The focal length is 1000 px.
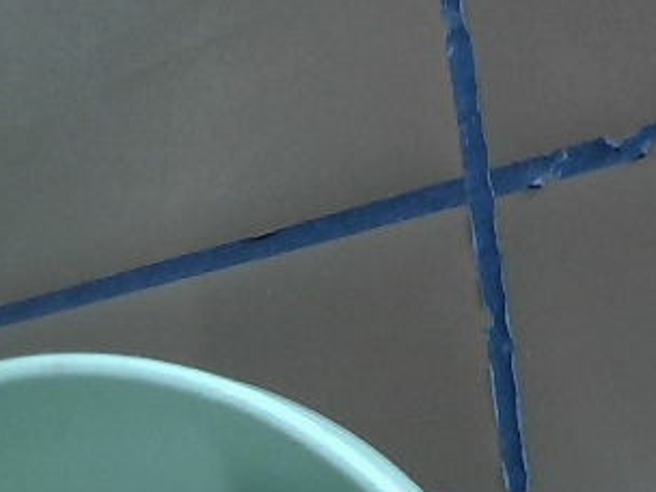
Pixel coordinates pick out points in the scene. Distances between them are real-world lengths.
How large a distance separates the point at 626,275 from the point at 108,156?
25.0cm

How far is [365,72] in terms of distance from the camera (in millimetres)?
374

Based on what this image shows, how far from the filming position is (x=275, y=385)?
385 mm

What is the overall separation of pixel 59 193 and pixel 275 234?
0.438ft

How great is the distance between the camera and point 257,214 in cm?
40.0

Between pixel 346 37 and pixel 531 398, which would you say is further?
pixel 346 37

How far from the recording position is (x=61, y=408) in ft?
0.594

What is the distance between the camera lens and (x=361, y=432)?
1.172 ft

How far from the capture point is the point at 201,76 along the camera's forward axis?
0.428 m

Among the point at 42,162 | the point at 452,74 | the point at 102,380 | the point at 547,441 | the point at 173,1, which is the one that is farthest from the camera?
the point at 42,162

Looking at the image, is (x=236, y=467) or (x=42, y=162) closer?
(x=236, y=467)

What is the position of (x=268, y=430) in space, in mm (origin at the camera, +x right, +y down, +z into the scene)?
(-10, 32, 174)

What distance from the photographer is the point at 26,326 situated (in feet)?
1.578

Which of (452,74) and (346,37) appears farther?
(346,37)

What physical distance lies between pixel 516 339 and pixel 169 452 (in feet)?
0.545

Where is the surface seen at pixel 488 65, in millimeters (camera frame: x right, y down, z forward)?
(55, -62, 341)

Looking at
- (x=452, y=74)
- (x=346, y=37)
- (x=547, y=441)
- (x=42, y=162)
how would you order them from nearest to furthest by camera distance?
1. (x=547, y=441)
2. (x=452, y=74)
3. (x=346, y=37)
4. (x=42, y=162)

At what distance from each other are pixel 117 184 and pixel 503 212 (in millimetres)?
194

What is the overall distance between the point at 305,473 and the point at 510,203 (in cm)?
17.5

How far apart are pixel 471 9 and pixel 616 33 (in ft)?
0.187

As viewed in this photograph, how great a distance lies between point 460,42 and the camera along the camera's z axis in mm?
349

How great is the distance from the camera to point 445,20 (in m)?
0.354

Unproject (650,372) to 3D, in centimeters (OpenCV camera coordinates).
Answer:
(9.8, 3.8, 29.3)
